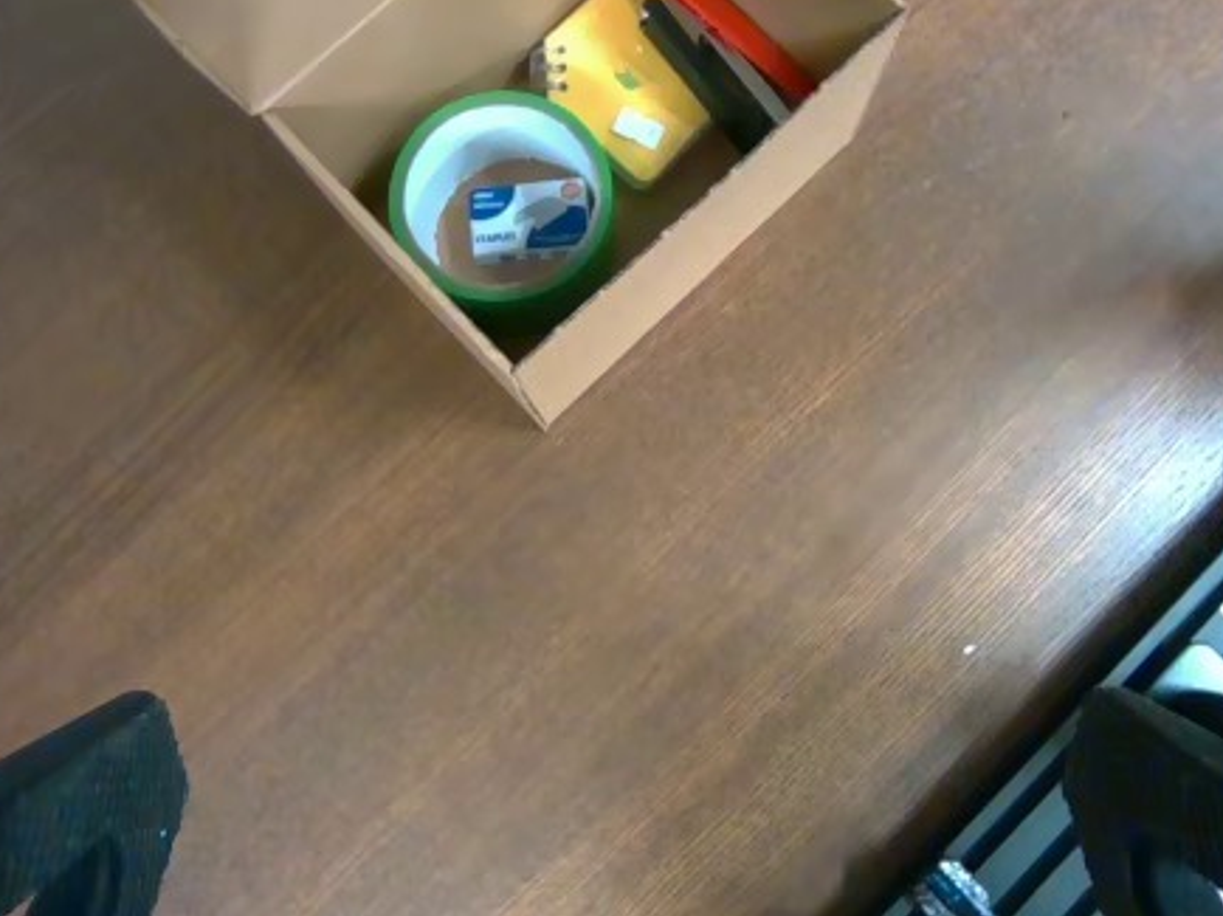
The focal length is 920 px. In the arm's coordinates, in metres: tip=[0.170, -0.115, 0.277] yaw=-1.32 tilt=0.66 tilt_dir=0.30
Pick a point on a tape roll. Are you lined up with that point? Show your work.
Tape roll: at (500, 128)
Spot straight below the gripper: (658, 633)
Gap right in the picture ≈ -0.065 m
Gap up in the picture ≈ 0.208 m
Picture right, in the arm's axes = (cos(yaw), sin(yaw)) = (cos(-1.32), sin(-1.32)) = (0.248, -0.969)
Picture up, in the arm's axes = (-sin(yaw), cos(yaw)) = (0.969, 0.248)
Move = gap right × picture right + gap up × picture up = -0.065 × (0.248, -0.969) + 0.208 × (0.969, 0.248) = (0.185, 0.115) m
Goal = tip + move = (0.170, -0.115) + (0.185, 0.115) = (0.355, 0.000) m
Distance to move = √(0.185² + 0.115²) = 0.218 m
Lined up (within 0.02 m)? 0.218 ≥ 0.02, so no
